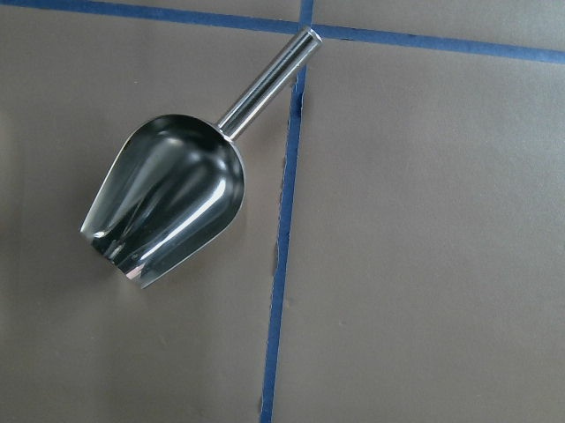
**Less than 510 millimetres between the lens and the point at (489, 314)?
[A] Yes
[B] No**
[A] Yes

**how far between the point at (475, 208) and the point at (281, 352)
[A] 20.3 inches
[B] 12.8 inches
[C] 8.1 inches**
[C] 8.1 inches

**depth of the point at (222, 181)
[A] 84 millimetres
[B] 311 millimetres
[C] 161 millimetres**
[B] 311 millimetres

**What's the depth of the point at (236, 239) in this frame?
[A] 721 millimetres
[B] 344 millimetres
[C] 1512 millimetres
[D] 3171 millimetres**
[B] 344 millimetres

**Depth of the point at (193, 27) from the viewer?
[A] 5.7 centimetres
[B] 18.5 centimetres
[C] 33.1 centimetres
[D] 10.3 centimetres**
[C] 33.1 centimetres

